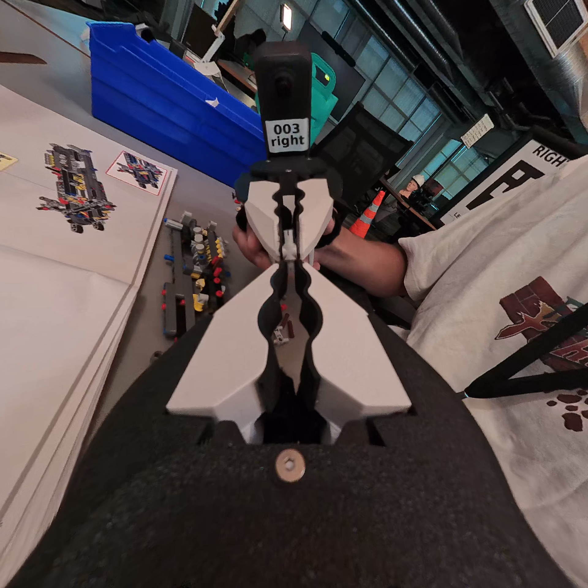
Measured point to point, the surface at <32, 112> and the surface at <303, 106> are 32.3 cm apart.
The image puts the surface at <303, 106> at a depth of 21.2 cm.
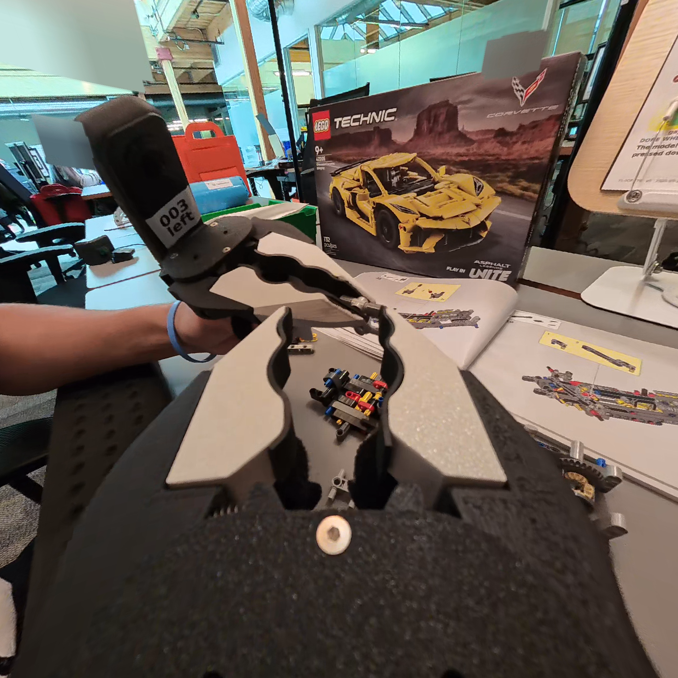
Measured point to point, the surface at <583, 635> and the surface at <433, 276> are 49.8 cm apart.
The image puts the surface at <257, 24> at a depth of 481.2 cm.
